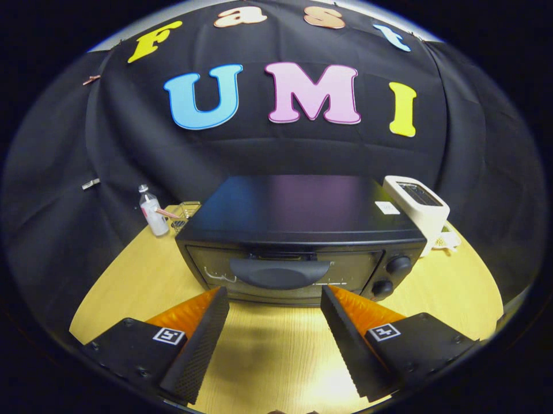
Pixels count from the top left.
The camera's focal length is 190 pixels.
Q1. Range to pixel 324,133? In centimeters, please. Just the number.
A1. 68.9

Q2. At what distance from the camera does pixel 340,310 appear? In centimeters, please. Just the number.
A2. 9.9

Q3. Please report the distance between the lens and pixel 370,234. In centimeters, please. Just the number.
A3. 18.5

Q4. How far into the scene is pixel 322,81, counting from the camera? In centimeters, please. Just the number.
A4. 56.8

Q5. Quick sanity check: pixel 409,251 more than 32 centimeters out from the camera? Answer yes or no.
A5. No

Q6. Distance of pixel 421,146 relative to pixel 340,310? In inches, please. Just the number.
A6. 39.5

